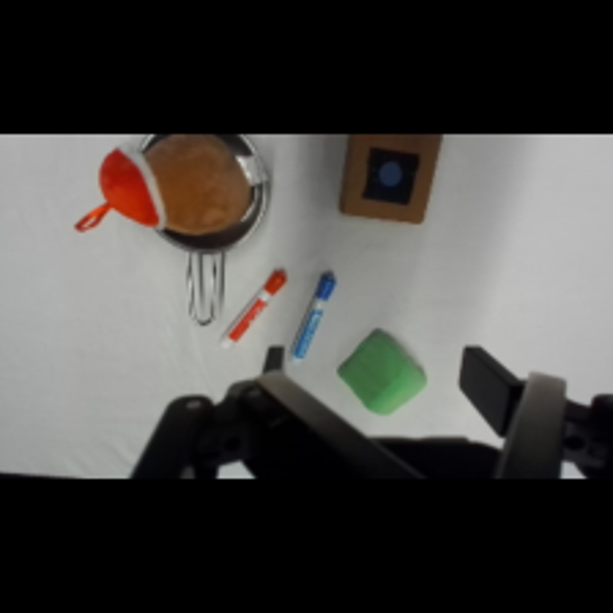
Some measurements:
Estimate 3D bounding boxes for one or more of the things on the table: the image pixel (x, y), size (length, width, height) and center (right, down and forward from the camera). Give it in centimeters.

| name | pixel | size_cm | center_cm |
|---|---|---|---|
| green block | [379, 373] | [8.6, 8.0, 5.4] | [9.6, 8.6, 42.0] |

